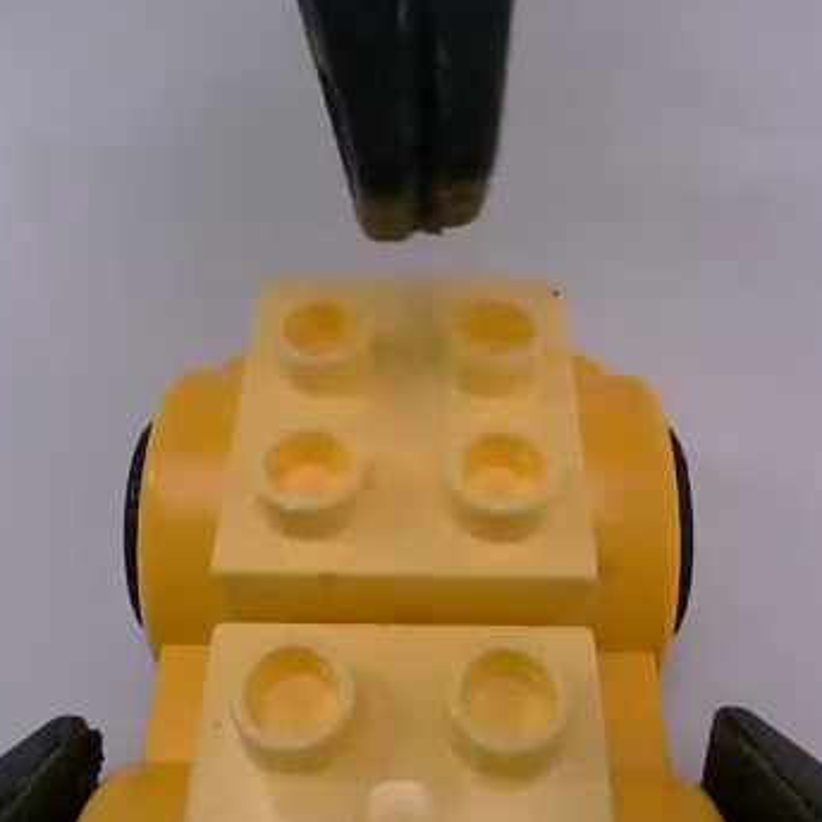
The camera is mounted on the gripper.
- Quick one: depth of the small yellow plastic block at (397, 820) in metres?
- about 0.071m
